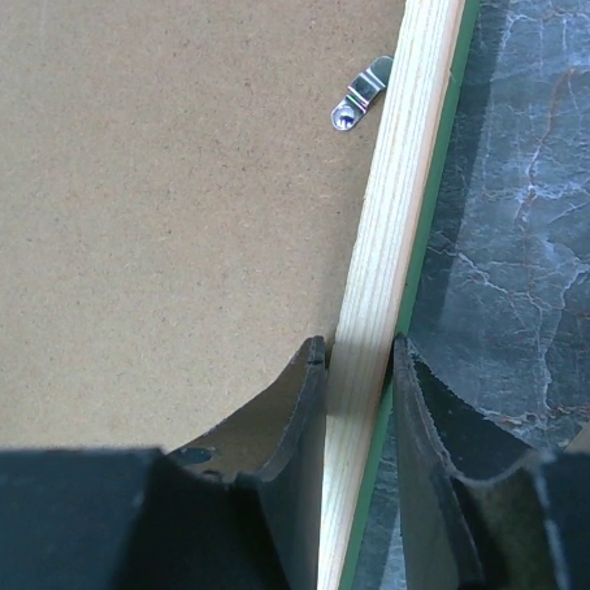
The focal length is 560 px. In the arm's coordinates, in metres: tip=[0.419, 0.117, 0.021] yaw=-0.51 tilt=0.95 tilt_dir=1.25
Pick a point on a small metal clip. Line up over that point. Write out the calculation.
Small metal clip: at (371, 81)
Spot straight below the gripper: (361, 348)
Offset right in the image ≈ 0.002 m
Offset up in the image ≈ 0.072 m
Image right, in the arm's axes = (cos(yaw), sin(yaw)) = (cos(-0.51), sin(-0.51)) = (0.873, -0.488)
Image up, in the arm's axes = (-sin(yaw), cos(yaw)) = (0.488, 0.873)
Move = offset right * image right + offset up * image up = 0.002 * (0.873, -0.488) + 0.072 * (0.488, 0.873) = (0.037, 0.062) m
New position = tip + move = (0.419, 0.117) + (0.037, 0.062) = (0.456, 0.179) m
Length of the move = sqrt(0.037^2 + 0.062^2) = 0.072 m
Lined up before the move (within 0.02 m)? 0.072 >= 0.02, so no
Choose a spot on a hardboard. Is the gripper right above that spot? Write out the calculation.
Hardboard: at (91, 172)
Spot straight below the gripper: (361, 348)
Offset right in the image ≈ -0.091 m
Offset up in the image ≈ 0.054 m
Image right, in the arm's axes = (cos(yaw), sin(yaw)) = (cos(-0.51), sin(-0.51)) = (0.873, -0.488)
Image up, in the arm's axes = (-sin(yaw), cos(yaw)) = (0.488, 0.873)
Move = offset right * image right + offset up * image up = -0.091 * (0.873, -0.488) + 0.054 * (0.488, 0.873) = (-0.053, 0.092) m
New position = tip + move = (0.419, 0.117) + (-0.053, 0.092) = (0.366, 0.209) m
Length of the move = sqrt((-0.053)^2 + 0.092^2) = 0.106 m
Lined up (within 0.02 m)? 0.106 >= 0.02, so no
